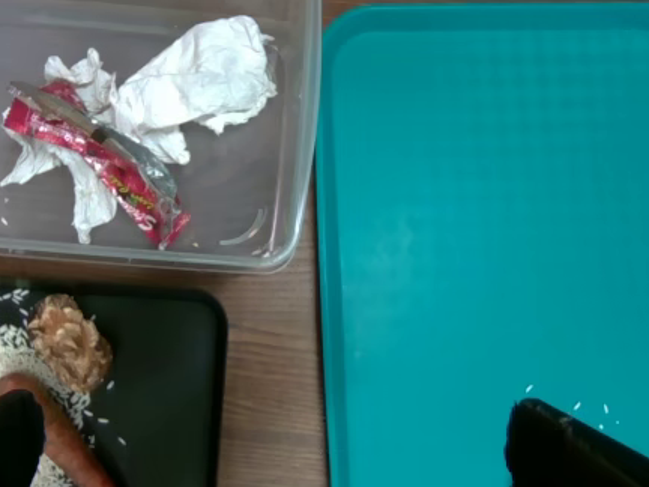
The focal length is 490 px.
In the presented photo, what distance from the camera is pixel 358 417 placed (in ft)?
1.14

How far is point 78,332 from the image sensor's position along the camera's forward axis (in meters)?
0.31

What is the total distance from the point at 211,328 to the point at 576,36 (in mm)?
360

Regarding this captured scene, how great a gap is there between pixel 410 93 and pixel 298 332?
0.650 ft

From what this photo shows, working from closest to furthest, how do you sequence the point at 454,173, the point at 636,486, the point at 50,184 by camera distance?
the point at 636,486
the point at 50,184
the point at 454,173

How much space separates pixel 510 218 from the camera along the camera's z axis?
377 millimetres

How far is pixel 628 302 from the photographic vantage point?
1.254ft

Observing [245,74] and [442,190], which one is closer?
[245,74]

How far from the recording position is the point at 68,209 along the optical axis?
0.33 meters

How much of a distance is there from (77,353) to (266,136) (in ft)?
0.65

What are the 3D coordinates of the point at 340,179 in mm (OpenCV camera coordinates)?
(11, -47, 363)

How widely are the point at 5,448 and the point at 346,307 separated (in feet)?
0.93

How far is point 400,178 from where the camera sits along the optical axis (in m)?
0.37

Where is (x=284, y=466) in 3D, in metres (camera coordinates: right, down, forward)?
(-0.028, 0.155, 0.337)

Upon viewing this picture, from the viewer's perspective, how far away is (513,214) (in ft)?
1.24

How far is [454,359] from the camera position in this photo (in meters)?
0.36

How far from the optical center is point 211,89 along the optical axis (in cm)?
31.5

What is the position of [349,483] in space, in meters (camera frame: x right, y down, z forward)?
(0.017, 0.166, 0.340)

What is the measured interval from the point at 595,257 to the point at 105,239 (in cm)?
35.9

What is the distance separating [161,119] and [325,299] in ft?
0.54

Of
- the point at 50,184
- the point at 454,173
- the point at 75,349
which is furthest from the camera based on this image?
the point at 454,173

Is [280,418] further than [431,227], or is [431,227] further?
[431,227]

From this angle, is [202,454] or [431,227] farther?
[431,227]
